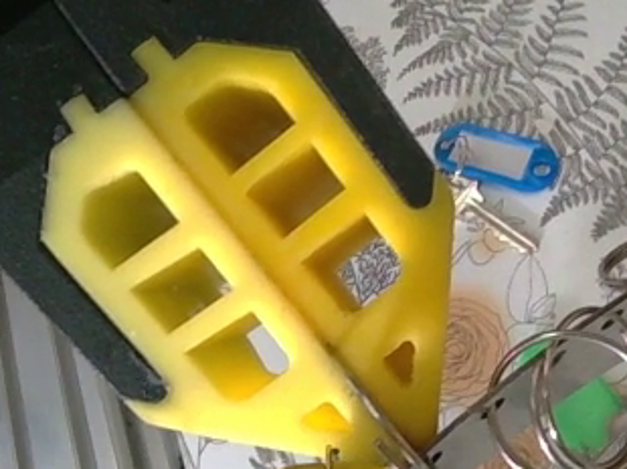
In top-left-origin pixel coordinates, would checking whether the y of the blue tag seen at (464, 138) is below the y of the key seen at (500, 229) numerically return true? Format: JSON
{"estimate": "yes"}

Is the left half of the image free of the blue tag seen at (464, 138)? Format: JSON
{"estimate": "yes"}

